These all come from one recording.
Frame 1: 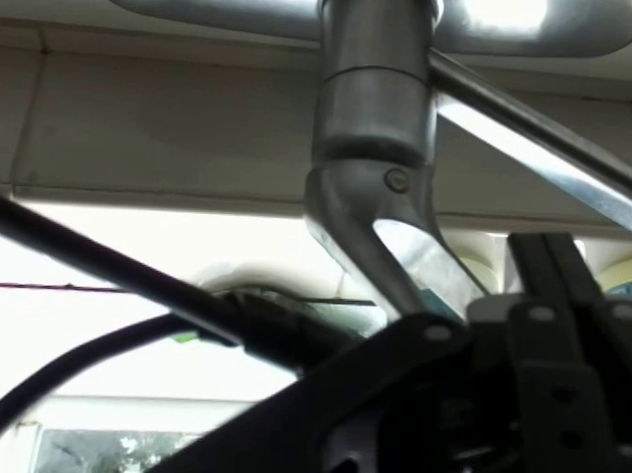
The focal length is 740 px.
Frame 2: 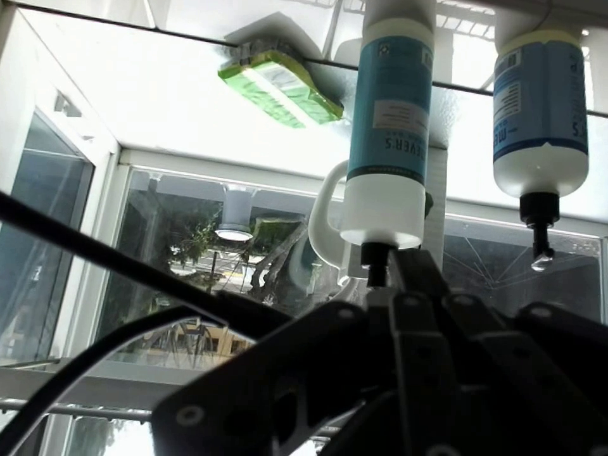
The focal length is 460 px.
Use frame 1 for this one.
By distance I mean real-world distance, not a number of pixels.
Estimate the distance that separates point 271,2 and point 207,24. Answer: 3.4 centimeters
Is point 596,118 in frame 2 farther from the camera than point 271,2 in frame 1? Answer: yes
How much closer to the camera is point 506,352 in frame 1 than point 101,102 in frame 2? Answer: 42.7 centimeters
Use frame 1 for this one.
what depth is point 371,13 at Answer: 28.4 centimeters
